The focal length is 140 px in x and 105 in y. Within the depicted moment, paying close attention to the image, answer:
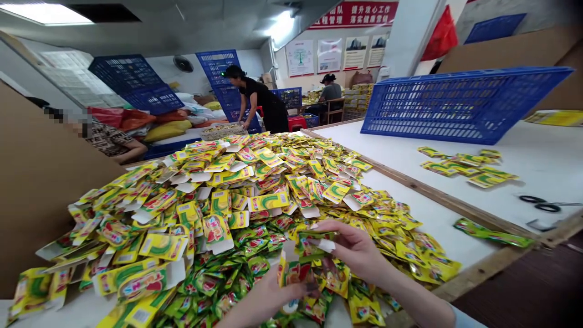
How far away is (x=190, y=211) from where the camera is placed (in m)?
0.404

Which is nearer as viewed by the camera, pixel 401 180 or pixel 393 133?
pixel 401 180

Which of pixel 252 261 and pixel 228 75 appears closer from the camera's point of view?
pixel 252 261

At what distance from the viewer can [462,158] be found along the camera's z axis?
642mm

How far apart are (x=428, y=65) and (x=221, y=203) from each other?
7.004ft

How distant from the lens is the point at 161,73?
377.2 cm

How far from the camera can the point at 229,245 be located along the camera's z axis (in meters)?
0.362

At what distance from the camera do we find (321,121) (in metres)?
3.200

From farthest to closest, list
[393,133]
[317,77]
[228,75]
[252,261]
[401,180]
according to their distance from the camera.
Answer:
[317,77] → [228,75] → [393,133] → [401,180] → [252,261]

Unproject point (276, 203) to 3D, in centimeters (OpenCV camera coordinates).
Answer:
(-2.7, 15.9, 43.4)

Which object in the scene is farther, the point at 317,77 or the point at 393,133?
the point at 317,77

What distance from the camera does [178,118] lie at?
93.46 inches

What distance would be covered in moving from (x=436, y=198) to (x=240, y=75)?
6.488 ft

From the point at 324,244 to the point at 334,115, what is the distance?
383.8 centimetres

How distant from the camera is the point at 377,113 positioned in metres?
0.983

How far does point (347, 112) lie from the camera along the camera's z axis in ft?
10.573

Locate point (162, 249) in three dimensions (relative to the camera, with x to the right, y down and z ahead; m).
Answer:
(-0.289, 0.267, 0.334)

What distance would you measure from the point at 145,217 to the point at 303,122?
2.248 m

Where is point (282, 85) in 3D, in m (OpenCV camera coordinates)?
(-0.081, -2.917, 4.005)

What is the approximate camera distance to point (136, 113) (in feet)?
6.621

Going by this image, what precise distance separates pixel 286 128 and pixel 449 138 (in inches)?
68.49

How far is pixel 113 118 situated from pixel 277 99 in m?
2.125

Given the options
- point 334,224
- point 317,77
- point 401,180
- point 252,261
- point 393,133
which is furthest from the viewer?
point 317,77
